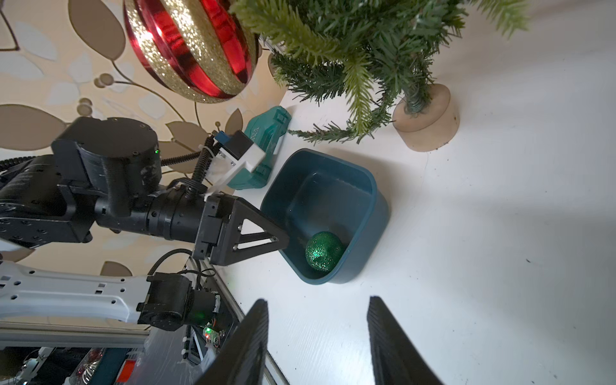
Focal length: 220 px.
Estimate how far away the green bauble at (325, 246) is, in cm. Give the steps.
Real span ~ 5.4 cm
Endpoints: (313, 268), (333, 234)
Apparent span = sqrt((333 - 313)**2 + (268 - 234)**2) = 39 px
Distance = focal length * real span / apparent span = 220 * 5.4 / 39 = 30.5 cm
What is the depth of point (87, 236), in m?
0.233
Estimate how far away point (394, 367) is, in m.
0.062
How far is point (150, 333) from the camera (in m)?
0.673
